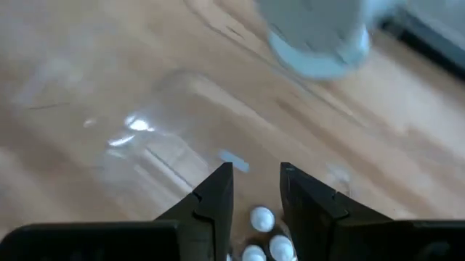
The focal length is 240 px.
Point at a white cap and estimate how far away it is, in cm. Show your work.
Pixel: (262, 217)
Edge pixels: (262, 206), (262, 231)
Size in pixels = 231 − 206 = 25 px
True size ≈ 2.1 cm
Distance = focal length × true size / size in pixels = 240 × 2.1 / 25 = 20.2 cm
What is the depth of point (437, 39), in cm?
24.5
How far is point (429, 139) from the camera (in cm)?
22.7
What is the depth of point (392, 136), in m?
0.229
